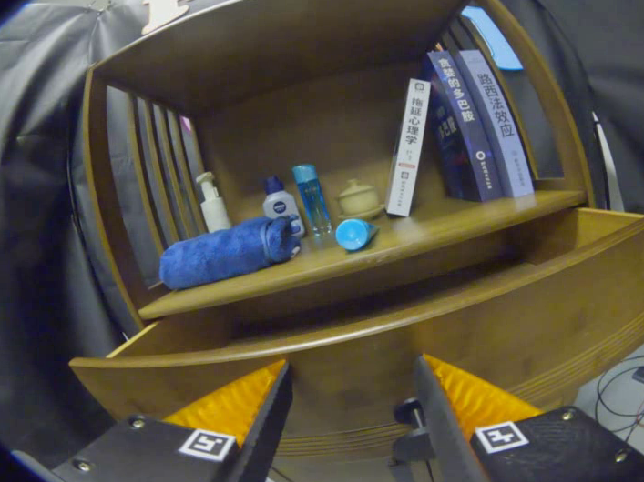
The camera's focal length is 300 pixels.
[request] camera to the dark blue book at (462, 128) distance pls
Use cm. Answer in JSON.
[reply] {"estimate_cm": 34.5}
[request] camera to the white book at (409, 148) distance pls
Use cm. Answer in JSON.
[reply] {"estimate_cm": 40.9}
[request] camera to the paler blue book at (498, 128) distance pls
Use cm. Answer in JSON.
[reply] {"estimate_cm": 30.9}
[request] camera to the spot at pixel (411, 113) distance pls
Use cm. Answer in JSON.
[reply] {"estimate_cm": 39.8}
